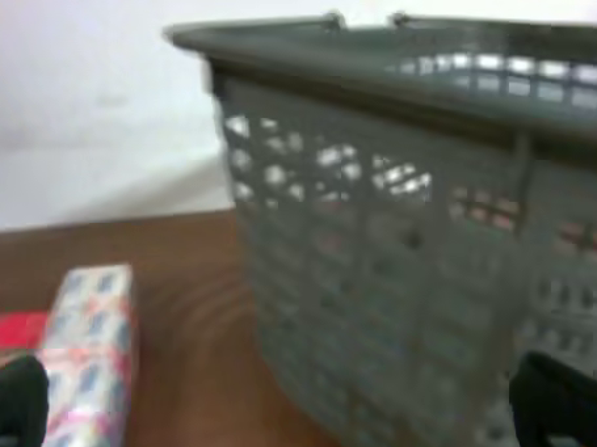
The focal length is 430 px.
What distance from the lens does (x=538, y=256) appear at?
0.478ft

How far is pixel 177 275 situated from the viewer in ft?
1.648

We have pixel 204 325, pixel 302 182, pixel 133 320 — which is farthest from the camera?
pixel 204 325

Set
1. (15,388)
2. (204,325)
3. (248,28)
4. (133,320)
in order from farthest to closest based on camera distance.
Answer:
(204,325)
(133,320)
(248,28)
(15,388)

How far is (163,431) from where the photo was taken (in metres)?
0.323

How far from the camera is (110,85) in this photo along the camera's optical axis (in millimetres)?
535

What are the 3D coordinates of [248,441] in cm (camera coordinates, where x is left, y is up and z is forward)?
(3.8, -16.4, 31.8)

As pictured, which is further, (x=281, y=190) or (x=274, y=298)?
(x=274, y=298)

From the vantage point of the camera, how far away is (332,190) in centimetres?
20.6

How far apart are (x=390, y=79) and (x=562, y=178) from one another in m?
0.063

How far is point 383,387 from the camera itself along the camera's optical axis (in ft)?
0.781

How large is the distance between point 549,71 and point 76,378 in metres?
0.532

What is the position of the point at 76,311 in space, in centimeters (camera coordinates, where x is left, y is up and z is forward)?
(17.6, -7.0, 33.6)

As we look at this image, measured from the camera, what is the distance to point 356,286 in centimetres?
22.1

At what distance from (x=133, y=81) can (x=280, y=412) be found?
43.2cm

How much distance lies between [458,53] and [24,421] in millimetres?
488

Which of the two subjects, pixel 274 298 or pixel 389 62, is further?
pixel 389 62

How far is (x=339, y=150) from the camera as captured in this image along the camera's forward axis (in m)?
0.193

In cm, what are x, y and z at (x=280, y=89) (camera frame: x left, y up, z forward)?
(0.9, 6.3, 20.2)

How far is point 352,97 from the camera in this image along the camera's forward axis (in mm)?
173

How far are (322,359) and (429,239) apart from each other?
0.433 ft

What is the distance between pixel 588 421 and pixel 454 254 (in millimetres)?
107
